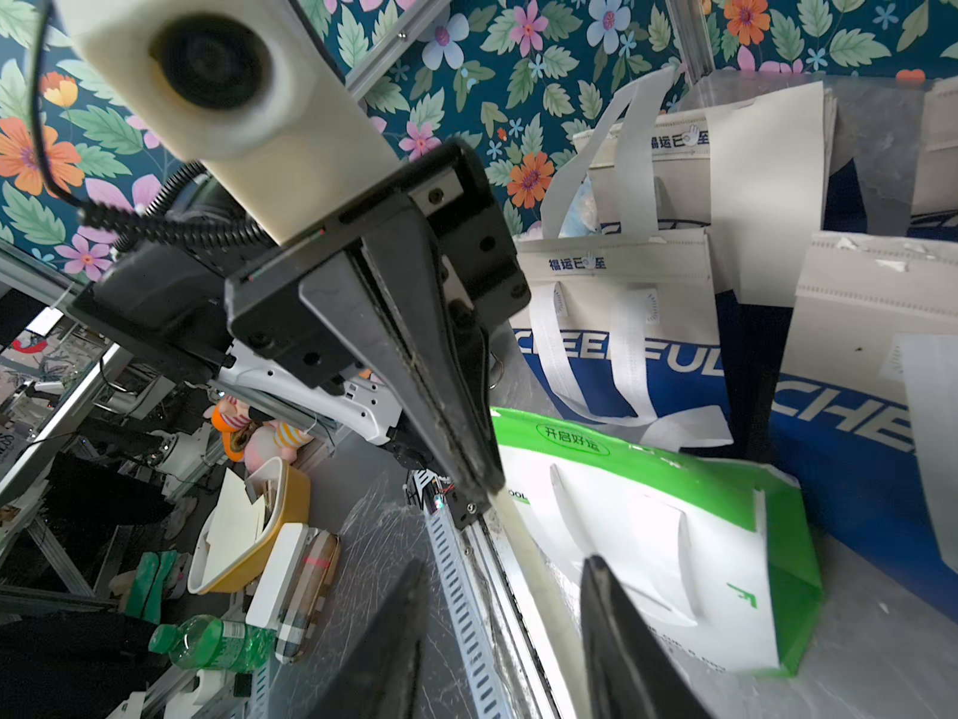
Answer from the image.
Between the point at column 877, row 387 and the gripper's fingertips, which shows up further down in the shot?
the gripper's fingertips
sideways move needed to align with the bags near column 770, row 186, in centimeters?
18.4 centimeters right
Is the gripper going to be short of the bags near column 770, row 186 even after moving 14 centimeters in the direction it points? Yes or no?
yes
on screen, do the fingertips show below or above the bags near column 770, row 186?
below
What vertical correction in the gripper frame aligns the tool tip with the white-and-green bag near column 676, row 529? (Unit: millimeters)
85 millimeters down
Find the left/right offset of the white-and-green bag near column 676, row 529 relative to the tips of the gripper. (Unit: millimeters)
95 millimeters right
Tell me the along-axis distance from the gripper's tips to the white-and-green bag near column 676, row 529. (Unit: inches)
around 3.5 inches
